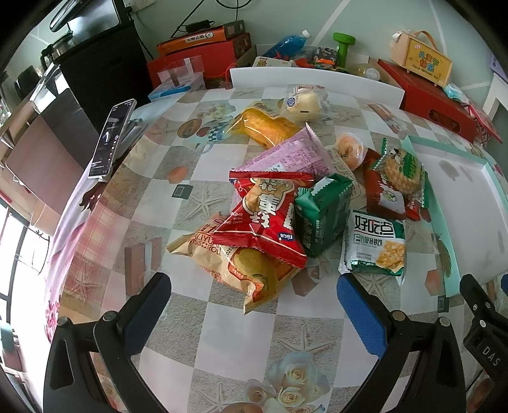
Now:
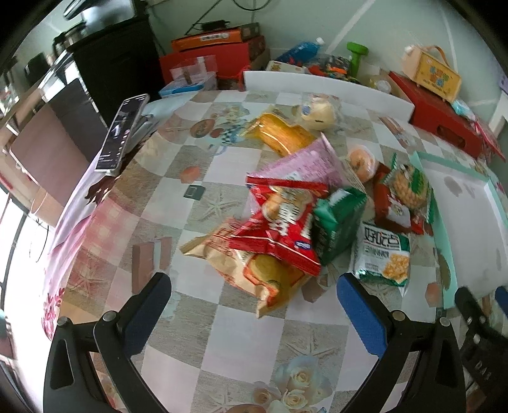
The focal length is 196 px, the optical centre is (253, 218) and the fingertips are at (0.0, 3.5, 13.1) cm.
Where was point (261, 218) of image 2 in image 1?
[241, 211]
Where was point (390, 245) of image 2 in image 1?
[383, 232]
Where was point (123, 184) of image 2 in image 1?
[113, 189]
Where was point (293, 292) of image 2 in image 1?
[281, 285]
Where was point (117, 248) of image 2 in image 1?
[110, 251]
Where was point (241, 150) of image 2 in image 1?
[227, 147]
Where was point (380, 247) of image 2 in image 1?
[372, 236]
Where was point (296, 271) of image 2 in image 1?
[283, 264]
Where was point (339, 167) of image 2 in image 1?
[325, 156]
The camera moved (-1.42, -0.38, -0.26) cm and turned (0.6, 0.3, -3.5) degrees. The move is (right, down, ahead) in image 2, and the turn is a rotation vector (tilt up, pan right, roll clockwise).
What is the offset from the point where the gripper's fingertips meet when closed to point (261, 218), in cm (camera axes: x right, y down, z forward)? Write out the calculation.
Match in image 1: (241, 211)
Lens distortion: small
With the camera's turn undone = (241, 211) rotated by (-0.6, -0.3, 3.5) degrees = (240, 212)
Disparity in x = 240 - 261 = -21 px
Pixels from centre = 240 - 253 = -13 px
Depth = (focal length · move right - pixels from centre · move ahead) / disparity = (196 · (-1.42) - (-13) · (-0.26)) / (-21) = (-278.32 - 3.38) / (-21) = -281.7 / (-21) = 13.4 cm
Right of the camera = (x - centre x) · depth / focal length = (261 - 253) · 13.4 / 196 = 0.5 cm
Down from the camera = (y - centre y) · depth / focal length = (218 - 218) · 13.4 / 196 = 0.0 cm
From the fingertips = (right, down, depth) - fingertips = (0.5, 0.0, 13.4) - (0.0, 3.5, 13.1) = (0.5, -3.5, 0.3) cm
Would closing now pinch that exact spot? no
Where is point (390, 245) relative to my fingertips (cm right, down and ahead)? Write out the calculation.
Match in image 1: (383, 232)
Lens distortion: too large to triangulate
Depth by eye ≈ 15.2 cm
Right of the camera ≈ 13.1 cm
Down from the camera ≈ 2.5 cm
From the fingertips = (right, down, depth) - fingertips = (13.1, 2.5, 15.2) - (0.0, 3.5, 13.1) = (13.1, -1.0, 2.1) cm
Would closing now pinch that exact spot? no
